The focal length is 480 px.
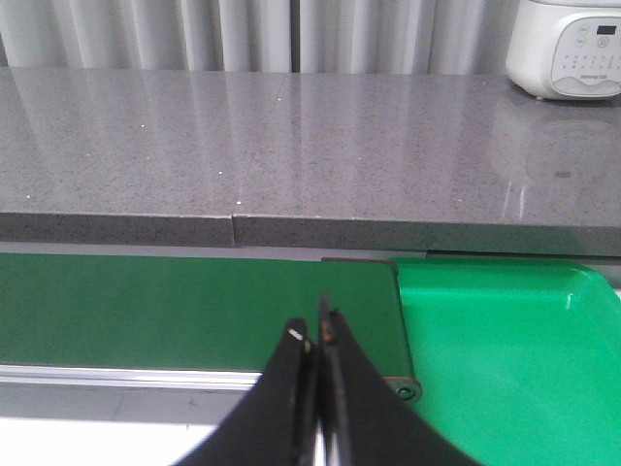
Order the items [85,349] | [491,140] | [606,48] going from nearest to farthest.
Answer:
[85,349] < [491,140] < [606,48]

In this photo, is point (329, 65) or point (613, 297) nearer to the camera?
point (613, 297)

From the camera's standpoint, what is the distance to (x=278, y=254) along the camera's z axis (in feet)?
1.841

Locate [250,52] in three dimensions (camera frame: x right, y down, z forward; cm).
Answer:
(-13.0, -38.7, 110.0)

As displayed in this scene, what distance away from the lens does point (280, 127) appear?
30.62 inches

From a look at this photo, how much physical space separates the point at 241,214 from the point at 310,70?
653 millimetres

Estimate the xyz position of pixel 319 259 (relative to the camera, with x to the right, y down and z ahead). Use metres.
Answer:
(0.015, 0.045, 0.561)

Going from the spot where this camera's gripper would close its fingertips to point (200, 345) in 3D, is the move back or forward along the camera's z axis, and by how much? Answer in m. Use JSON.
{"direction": "forward", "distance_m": 0.289}

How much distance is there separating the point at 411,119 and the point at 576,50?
0.298 metres

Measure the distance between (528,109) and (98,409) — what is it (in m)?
0.810

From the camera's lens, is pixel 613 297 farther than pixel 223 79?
No

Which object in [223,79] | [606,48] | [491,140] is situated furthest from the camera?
[223,79]

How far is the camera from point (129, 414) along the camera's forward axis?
0.429 metres

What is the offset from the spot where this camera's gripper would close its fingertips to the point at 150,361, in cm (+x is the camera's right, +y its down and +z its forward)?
(-13.0, 8.1, 27.4)

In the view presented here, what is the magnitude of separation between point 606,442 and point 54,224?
1.918ft

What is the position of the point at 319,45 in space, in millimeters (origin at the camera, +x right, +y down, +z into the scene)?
(28, -394, 1070)

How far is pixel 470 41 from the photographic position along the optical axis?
3.463 feet

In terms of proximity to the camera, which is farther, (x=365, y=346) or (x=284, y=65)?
(x=284, y=65)

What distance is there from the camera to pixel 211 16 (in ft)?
3.496

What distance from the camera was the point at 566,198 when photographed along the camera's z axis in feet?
1.874

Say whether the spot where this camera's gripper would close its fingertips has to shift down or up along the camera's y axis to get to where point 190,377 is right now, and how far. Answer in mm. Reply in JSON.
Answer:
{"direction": "down", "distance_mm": 92}

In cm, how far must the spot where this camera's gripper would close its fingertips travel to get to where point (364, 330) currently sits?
31.2

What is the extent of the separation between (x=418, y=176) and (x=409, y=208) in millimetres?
90

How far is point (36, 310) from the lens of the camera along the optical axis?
17.36 inches

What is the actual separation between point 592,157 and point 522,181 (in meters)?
0.147

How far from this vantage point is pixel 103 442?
406mm

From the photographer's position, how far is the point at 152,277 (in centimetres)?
47.9
